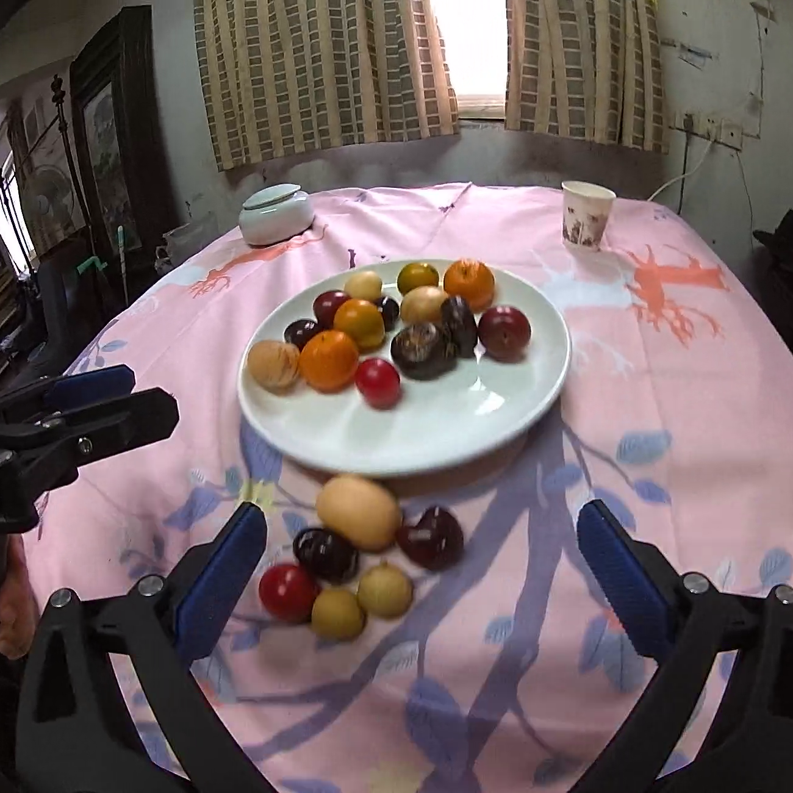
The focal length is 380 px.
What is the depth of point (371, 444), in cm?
24.1
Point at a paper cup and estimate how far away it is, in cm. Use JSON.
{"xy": [586, 202], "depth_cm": 38.4}
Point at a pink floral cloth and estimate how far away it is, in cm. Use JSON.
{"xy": [688, 416], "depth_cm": 22.4}
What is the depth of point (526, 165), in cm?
97.5
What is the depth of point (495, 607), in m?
0.164
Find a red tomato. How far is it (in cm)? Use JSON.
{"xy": [379, 383], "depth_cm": 25.2}
